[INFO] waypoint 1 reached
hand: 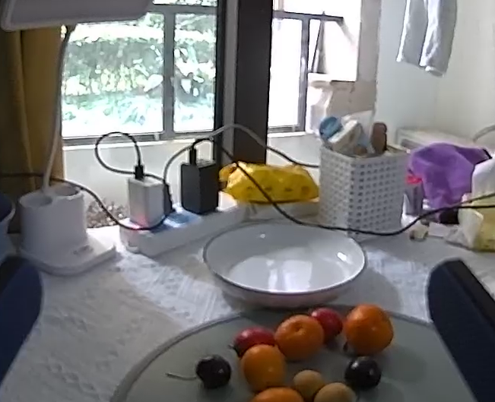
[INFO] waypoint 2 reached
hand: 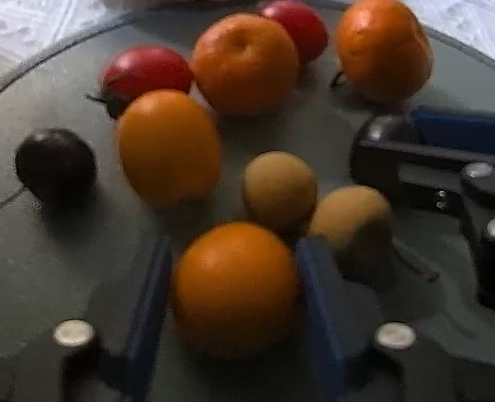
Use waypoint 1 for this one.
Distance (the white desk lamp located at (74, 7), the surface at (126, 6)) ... 2 inches.
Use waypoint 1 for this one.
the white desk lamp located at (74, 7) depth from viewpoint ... 14 inches.
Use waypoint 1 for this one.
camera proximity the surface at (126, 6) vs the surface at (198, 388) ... The surface at (198, 388).
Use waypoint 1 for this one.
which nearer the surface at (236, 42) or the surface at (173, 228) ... The surface at (173, 228).
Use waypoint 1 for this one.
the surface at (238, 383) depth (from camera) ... 14 inches.
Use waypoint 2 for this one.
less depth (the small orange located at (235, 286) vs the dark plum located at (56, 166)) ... The small orange.
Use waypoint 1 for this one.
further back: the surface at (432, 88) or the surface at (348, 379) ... The surface at (432, 88).
